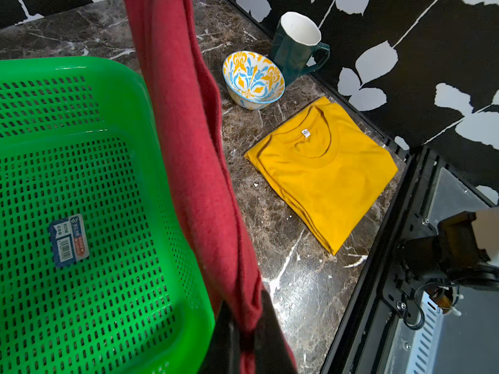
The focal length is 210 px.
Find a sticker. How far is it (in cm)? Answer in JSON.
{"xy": [66, 230], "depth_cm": 26.3}
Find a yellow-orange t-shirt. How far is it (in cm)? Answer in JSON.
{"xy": [322, 164], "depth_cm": 42.1}
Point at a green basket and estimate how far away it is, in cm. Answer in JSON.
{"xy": [58, 153], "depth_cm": 29.5}
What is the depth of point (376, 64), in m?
0.493
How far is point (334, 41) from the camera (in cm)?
51.4
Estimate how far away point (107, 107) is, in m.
0.298
